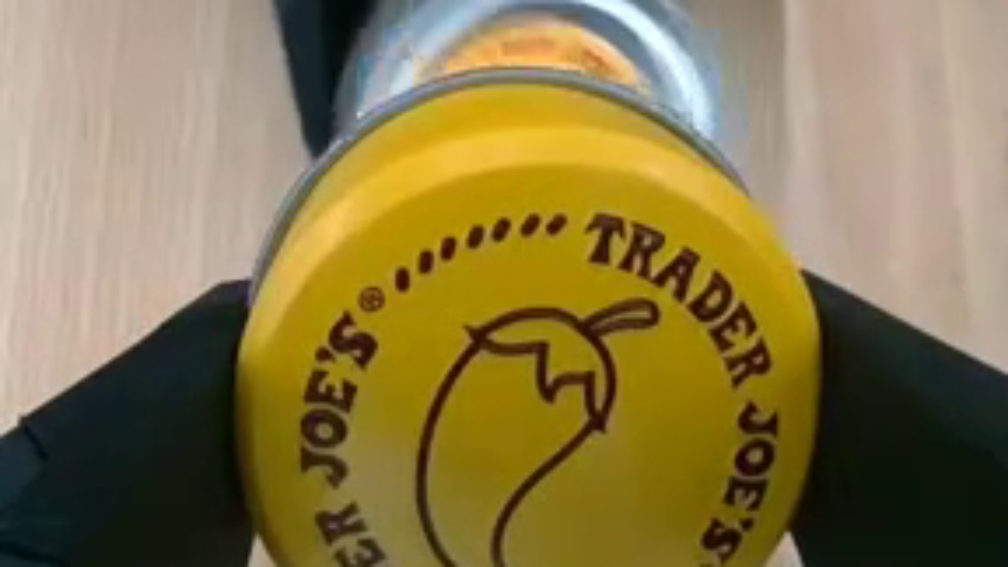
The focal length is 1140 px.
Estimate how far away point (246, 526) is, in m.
0.090
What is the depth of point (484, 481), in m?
0.086
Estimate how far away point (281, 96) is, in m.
0.252
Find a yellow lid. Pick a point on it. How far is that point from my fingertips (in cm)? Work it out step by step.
Where the fingertips would meet: pixel (526, 336), depth ≈ 11.0 cm
Yellow lid: pixel (526, 383), depth ≈ 8.4 cm
Ahead = object depth - fingertip depth = 8.4 - 11.0 = -2.6 cm
Right of the fingertips ≈ -0.2 cm
Down from the fingertips ≈ -0.1 cm
Straight-line distance = √(ahead² + right² + down²) = √((-2.6)² + (-0.2)² + (-0.1)²) = 2.6 cm
